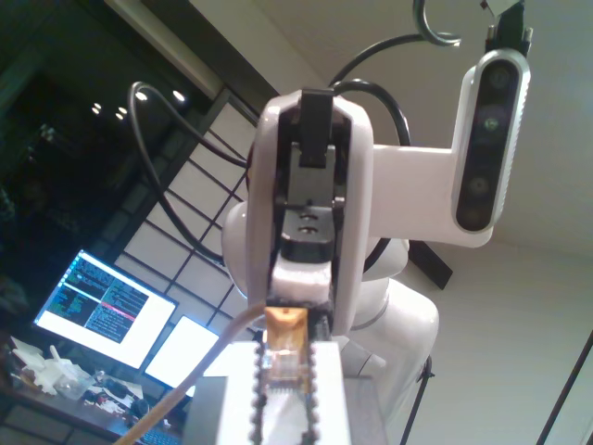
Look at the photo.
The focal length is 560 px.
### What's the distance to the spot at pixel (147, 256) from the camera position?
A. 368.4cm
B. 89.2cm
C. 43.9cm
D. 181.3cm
A

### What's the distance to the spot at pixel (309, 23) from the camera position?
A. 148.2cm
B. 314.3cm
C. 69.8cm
B

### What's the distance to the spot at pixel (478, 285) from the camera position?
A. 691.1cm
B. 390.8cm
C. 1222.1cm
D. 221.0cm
B

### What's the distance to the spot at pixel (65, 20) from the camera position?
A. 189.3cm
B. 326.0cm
B

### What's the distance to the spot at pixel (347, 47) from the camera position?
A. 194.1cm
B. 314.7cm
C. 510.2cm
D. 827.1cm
B

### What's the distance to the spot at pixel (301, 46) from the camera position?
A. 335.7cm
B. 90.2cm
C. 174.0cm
A

